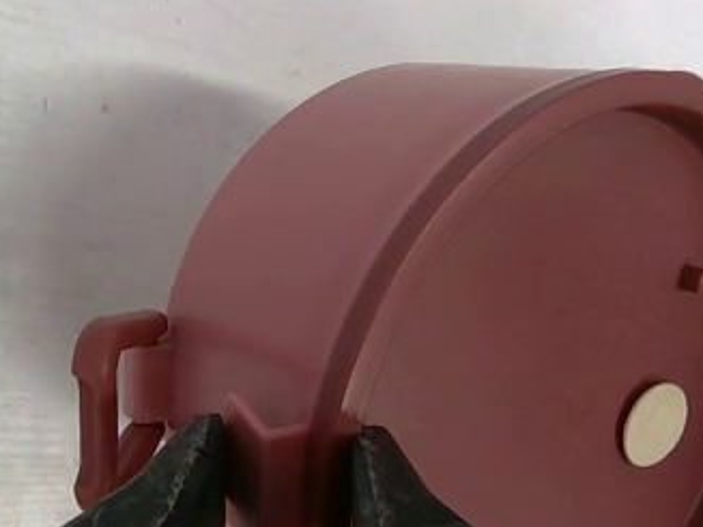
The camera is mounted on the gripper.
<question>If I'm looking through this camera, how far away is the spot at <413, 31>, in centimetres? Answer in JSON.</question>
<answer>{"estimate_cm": 33.0}</answer>
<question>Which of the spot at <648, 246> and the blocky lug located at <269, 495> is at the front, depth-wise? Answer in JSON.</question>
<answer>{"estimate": "blocky lug located at <269, 495>"}</answer>
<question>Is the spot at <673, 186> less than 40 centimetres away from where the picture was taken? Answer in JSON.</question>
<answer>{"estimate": true}</answer>
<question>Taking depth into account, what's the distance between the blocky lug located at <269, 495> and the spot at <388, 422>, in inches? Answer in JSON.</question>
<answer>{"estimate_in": 1.2}</answer>
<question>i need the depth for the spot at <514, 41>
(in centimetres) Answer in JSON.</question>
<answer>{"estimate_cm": 36.4}</answer>
